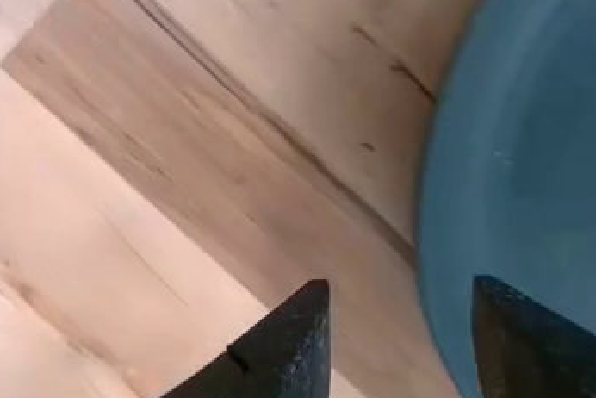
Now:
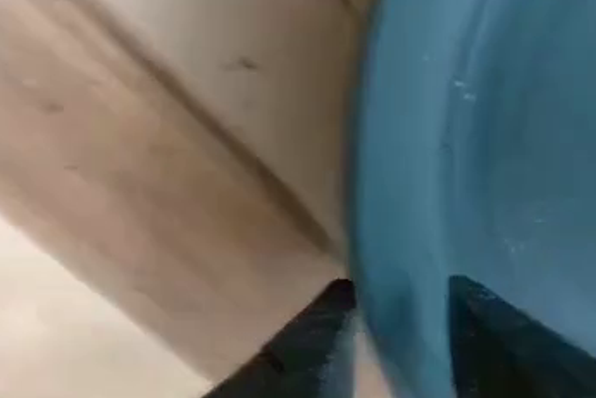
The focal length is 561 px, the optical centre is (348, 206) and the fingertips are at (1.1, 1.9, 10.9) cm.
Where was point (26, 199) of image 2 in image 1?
[219, 240]
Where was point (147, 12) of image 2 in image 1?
[301, 116]
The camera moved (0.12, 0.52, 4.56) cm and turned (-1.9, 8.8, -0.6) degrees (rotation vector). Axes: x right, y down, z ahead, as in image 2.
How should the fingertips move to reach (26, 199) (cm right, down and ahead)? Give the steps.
Match in image 1: (219, 240)
Lens distortion: small
With the camera's turn undone = (219, 240) rotated by (1.9, -8.8, 0.6) degrees = (124, 221)
Parallax in x = 124 − 26 = 98 px
Pixels from centre = 124 − 348 = -224 px
Depth = (focal length × move right − pixels from centre × move ahead) / parallax = (561 × 0.12 − (-224) × 4.56) / 98 = (67.32 − (-1021.44)) / 98 = 1088.76 / 98 = 11.1 cm
Right of the camera = (x − centre x) × depth / focal length = (26 − 348) × 11.1 / 561 = -6.4 cm
Down from the camera = (y − centre y) × depth / focal length = (199 − 206) × 11.1 / 561 = -0.1 cm
Offset = (right, down, depth) − fingertips = (-6.4, -0.1, 11.1) − (1.1, 1.9, 10.9) = (-7.5, -2.0, 0.2) cm
Between the fingers? no
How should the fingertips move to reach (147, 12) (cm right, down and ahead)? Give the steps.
Match in image 1: (301, 116)
Lens distortion: small
With the camera's turn undone = (301, 116) rotated by (1.9, -8.8, 0.6) degrees = (213, 93)
Parallax in y = 93 − 12 = 81 px
Pixels from centre = 93 − 206 = -113 px
Depth = (focal length × move down − pixels from centre × move ahead) / parallax = (561 × 0.52 − (-113) × 4.56) / 81 = (291.72 − (-515.28)) / 81 = 807 / 81 = 10.0 cm
Right of the camera = (x − centre x) × depth / focal length = (147 − 348) × 10.0 / 561 = -3.6 cm
Down from the camera = (y − centre y) × depth / focal length = (12 − 206) × 10.0 / 561 = -3.5 cm
Offset = (right, down, depth) − fingertips = (-3.6, -3.5, 10.0) − (1.1, 1.9, 10.9) = (-4.7, -5.4, -0.9) cm
Between the fingers? no
